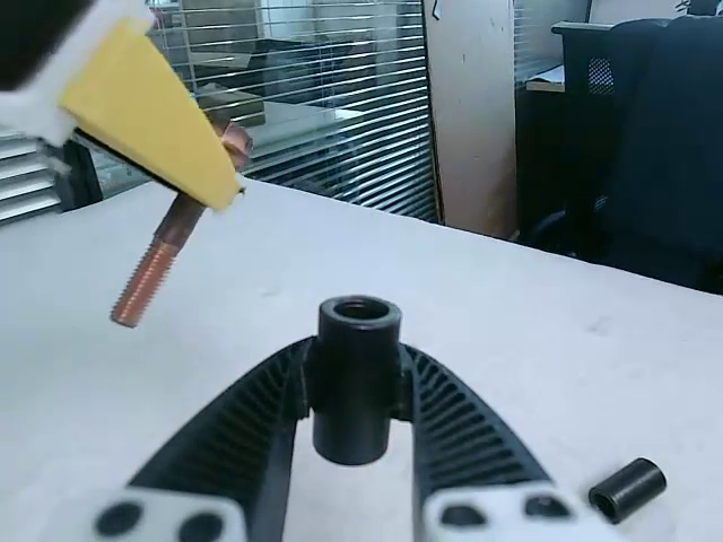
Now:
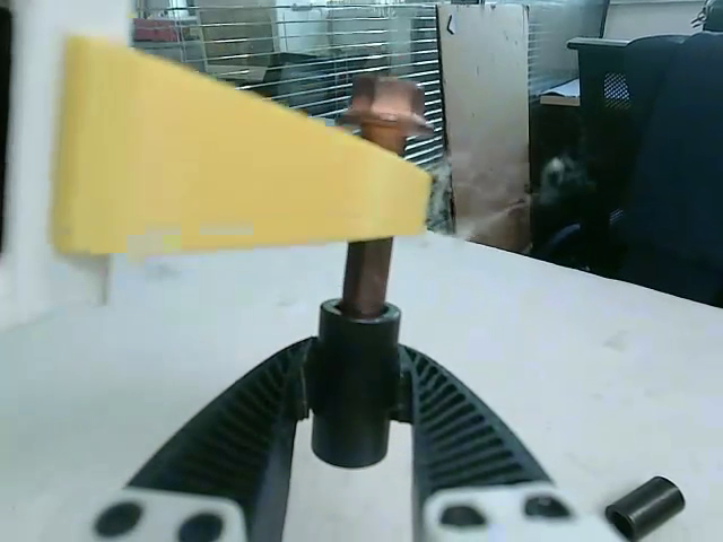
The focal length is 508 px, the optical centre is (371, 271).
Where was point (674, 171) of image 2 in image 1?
[658, 156]
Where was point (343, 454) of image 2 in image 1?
moved
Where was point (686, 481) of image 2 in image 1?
[667, 461]
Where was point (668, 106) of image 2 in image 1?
[651, 92]
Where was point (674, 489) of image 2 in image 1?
[656, 470]
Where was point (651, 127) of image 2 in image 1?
[635, 112]
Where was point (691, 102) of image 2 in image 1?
[675, 87]
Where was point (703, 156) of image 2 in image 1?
[686, 141]
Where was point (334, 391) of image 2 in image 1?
moved
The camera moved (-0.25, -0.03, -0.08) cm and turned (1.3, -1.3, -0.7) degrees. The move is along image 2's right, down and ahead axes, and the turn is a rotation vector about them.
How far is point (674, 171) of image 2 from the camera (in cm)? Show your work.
Match in image 1: (658, 156)
Lens distortion: small
With the camera's turn undone = (658, 156) rotated by (-1.3, 1.3, 0.7) degrees = (673, 170)
Parallax in x = 673 − 674 = -1 px, too small to triangulate
Estimated depth ≈ 56.1 cm
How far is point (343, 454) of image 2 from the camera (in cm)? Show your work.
Match in image 1: it moved, so can't triangulate
Estimated depth ≈ 13.0 cm
